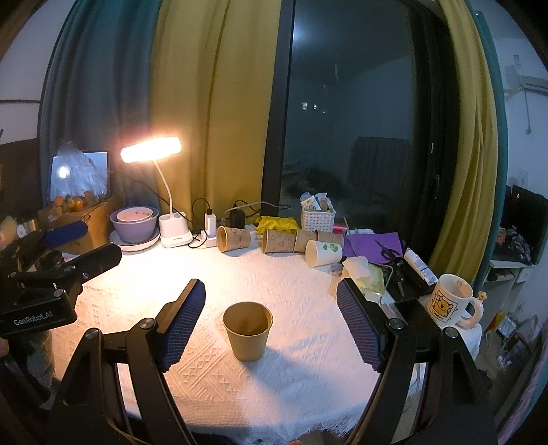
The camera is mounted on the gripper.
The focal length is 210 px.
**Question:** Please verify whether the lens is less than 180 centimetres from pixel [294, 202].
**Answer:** yes

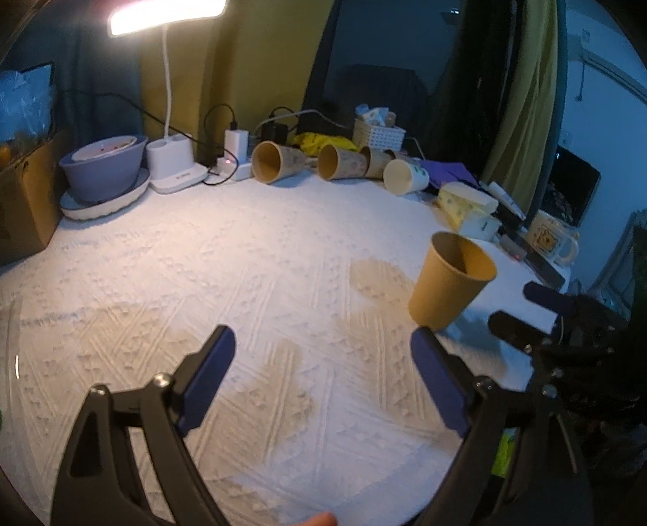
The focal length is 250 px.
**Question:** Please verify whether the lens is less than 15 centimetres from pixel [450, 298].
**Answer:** no

